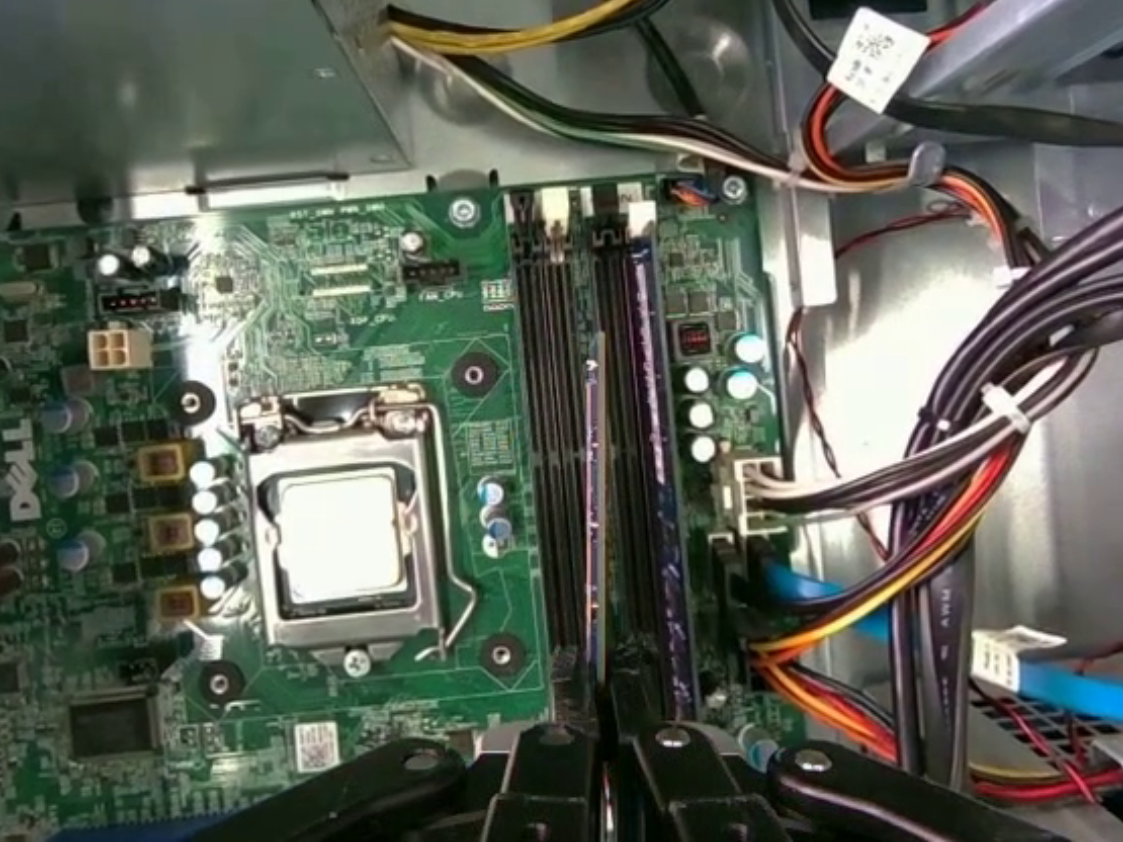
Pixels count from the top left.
Looking through the camera, how would the CPU socket at (342, 462) have to move, left/right, up/down and forward/back, to end up at the motherboard at (257, 517)? A rough figure will do.
left: 2 centimeters / down: 1 centimeter / back: 0 centimeters
Is the 2.7 centimeters opening of the gripper too small for the CPU socket?
yes
